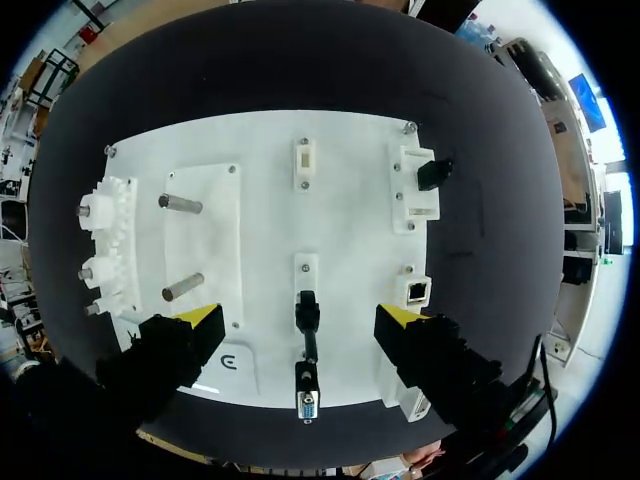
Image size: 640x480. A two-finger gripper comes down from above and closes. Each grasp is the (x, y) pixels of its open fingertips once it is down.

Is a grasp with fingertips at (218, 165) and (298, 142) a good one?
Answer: No

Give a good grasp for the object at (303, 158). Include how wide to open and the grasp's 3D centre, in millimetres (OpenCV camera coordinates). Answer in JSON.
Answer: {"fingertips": [[279, 165], [329, 165]], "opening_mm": 34, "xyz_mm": [-2, -46, 138]}

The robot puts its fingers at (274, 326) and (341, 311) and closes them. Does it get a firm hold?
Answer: Yes

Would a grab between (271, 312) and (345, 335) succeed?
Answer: Yes

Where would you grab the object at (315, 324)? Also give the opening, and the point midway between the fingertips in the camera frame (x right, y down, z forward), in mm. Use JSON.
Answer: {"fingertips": [[278, 318], [338, 316]], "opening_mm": 31, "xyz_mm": [0, 44, 104]}

